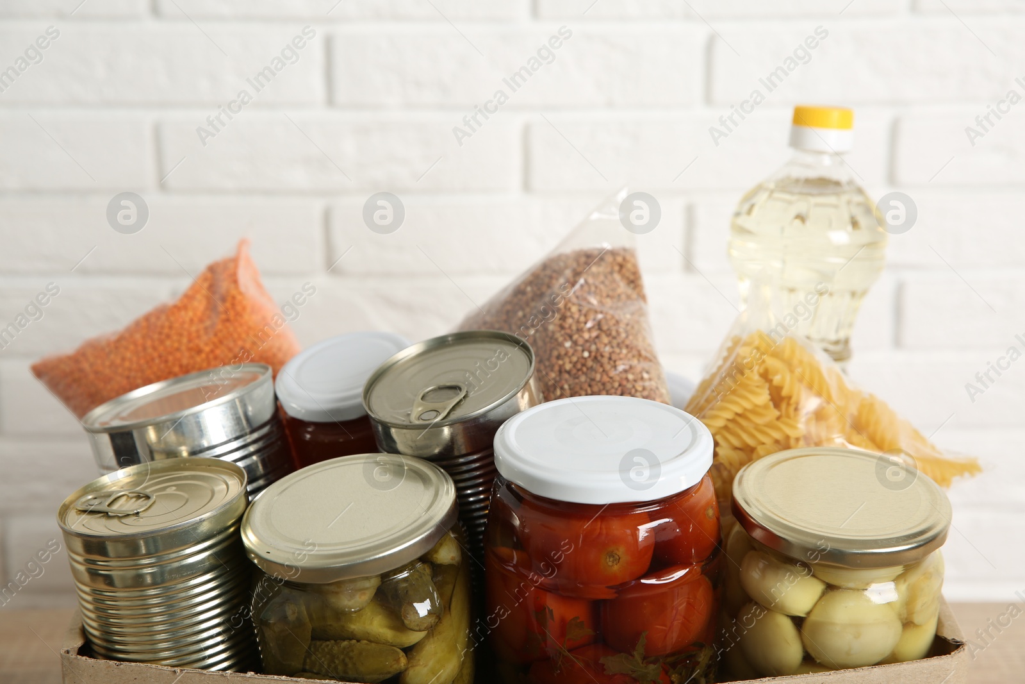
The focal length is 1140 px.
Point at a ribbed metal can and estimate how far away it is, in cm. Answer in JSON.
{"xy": [453, 408], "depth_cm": 46.0}
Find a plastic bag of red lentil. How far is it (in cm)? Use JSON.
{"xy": [177, 338], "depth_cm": 55.5}
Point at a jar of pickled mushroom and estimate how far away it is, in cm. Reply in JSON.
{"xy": [831, 564], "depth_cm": 41.5}
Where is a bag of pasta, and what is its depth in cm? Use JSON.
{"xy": [799, 400], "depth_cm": 49.2}
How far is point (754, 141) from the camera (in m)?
0.688
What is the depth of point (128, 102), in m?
0.672
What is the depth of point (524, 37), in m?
0.666
